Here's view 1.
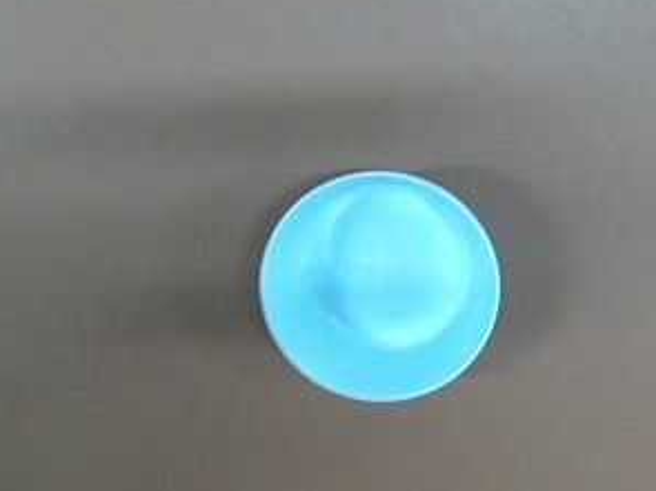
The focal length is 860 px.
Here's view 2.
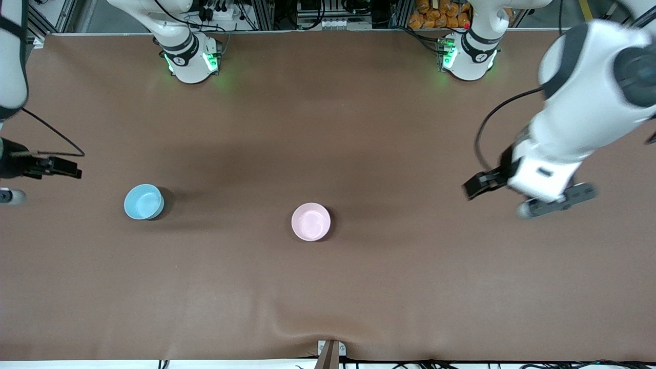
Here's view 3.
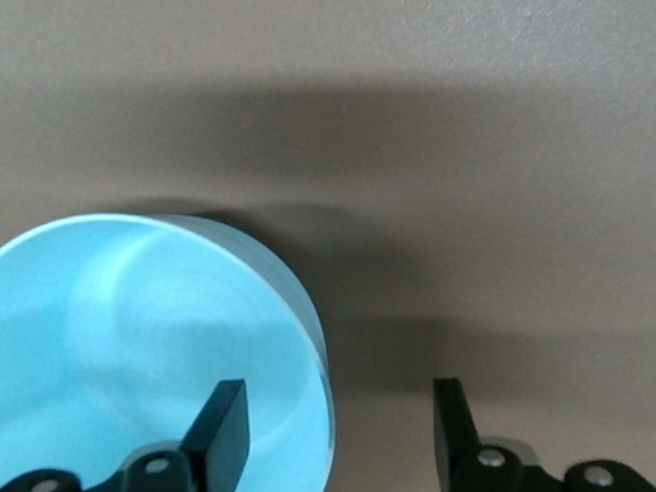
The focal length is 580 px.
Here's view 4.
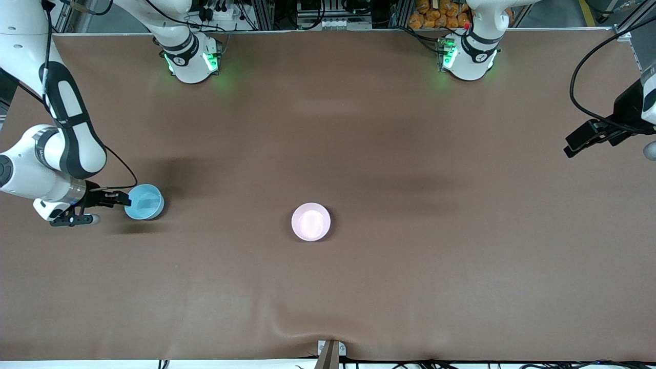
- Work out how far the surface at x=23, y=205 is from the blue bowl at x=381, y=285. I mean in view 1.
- I'd say 20.1 centimetres.
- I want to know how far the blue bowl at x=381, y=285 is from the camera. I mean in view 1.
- Roughly 47.5 centimetres from the viewpoint.
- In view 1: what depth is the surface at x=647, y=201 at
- Close to 44.8 centimetres.
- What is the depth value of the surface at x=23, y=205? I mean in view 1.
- It's roughly 49.9 centimetres from the lens.
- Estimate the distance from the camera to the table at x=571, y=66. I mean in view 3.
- Approximately 17.3 centimetres.
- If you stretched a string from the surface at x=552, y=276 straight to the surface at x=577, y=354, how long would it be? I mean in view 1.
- Straight line: 4.9 centimetres.
